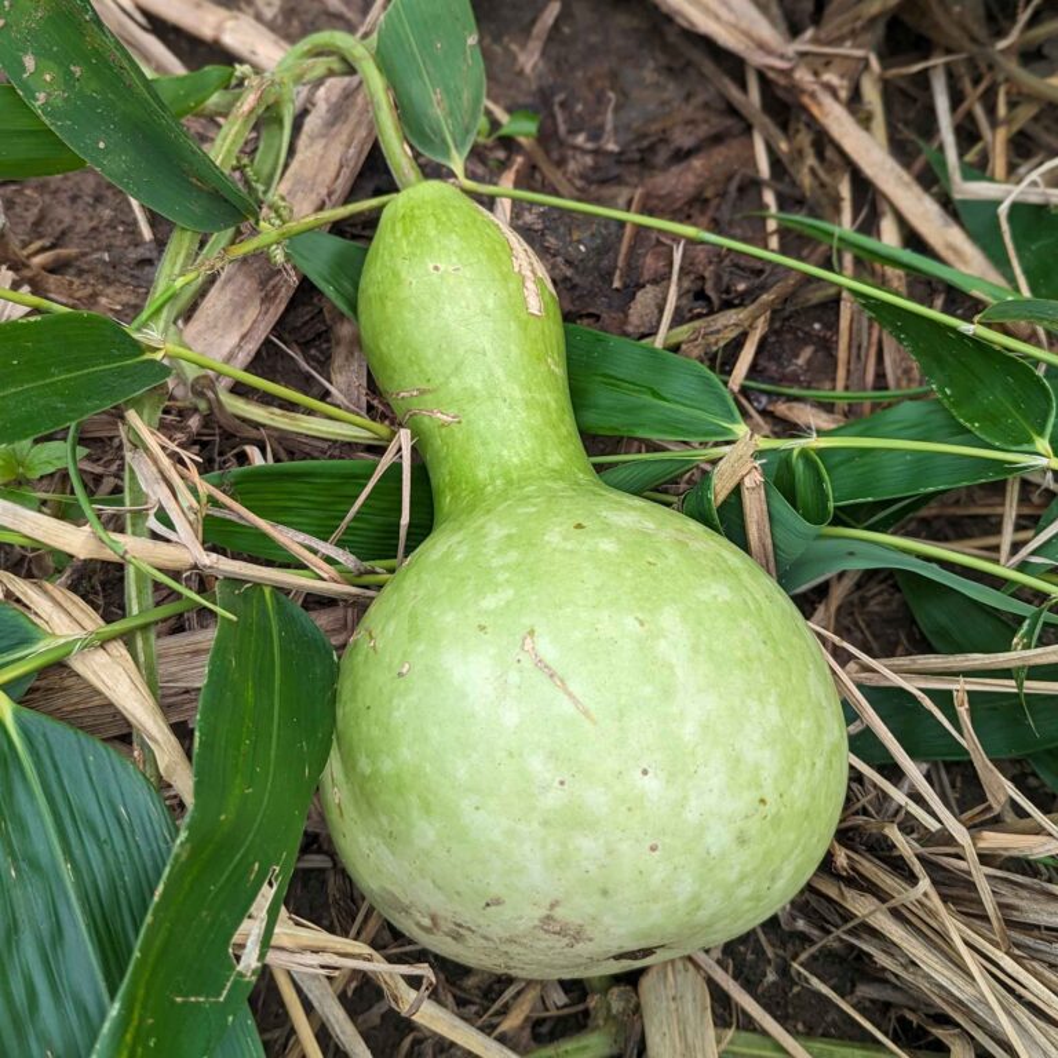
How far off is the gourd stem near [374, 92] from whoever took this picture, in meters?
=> Around 0.631 m
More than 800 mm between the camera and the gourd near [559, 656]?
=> No
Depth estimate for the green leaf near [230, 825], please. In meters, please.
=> Around 0.480 m
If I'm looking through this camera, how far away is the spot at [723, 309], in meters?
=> Around 0.696 m
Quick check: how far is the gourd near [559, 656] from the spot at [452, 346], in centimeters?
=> Around 13.6 cm
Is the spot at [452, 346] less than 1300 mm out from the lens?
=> Yes
